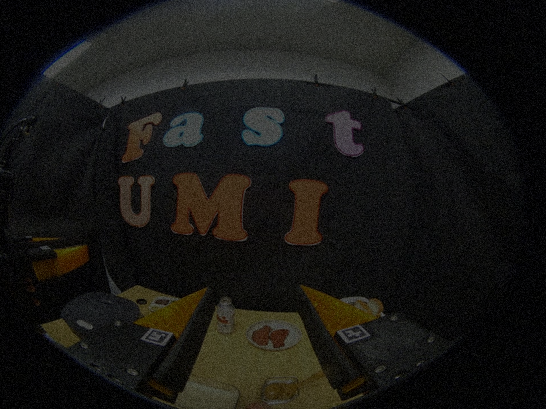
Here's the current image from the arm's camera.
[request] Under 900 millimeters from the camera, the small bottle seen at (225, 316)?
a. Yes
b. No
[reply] a. Yes
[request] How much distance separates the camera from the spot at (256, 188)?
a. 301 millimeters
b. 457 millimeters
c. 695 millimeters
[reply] c. 695 millimeters
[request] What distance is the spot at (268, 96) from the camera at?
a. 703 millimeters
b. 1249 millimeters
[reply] a. 703 millimeters
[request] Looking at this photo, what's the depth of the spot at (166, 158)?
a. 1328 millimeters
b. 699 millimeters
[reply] b. 699 millimeters
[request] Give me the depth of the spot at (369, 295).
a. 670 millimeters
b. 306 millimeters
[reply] a. 670 millimeters
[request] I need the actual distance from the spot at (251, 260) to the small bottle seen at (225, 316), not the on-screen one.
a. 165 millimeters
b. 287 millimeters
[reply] b. 287 millimeters
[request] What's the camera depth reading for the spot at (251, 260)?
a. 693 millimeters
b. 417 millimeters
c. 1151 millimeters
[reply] a. 693 millimeters
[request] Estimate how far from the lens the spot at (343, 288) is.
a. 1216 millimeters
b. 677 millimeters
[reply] b. 677 millimeters
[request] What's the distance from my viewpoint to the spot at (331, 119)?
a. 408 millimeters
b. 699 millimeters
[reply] b. 699 millimeters
